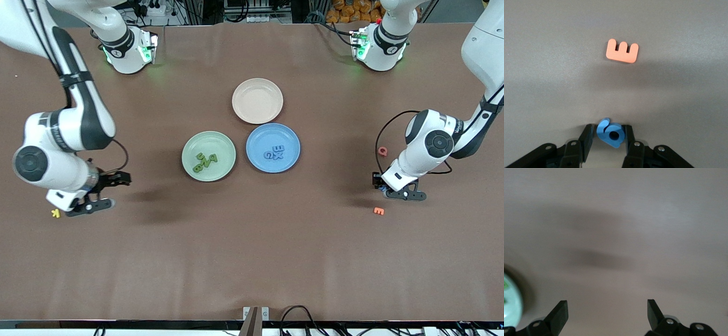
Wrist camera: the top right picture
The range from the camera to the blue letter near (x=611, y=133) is 155 millimeters.
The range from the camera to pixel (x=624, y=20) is 145 millimeters.
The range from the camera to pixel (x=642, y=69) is 150 millimeters.
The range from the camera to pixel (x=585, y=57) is 149 millimeters.
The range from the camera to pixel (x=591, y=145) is 157 millimeters.
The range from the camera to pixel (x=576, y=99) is 155 millimeters.
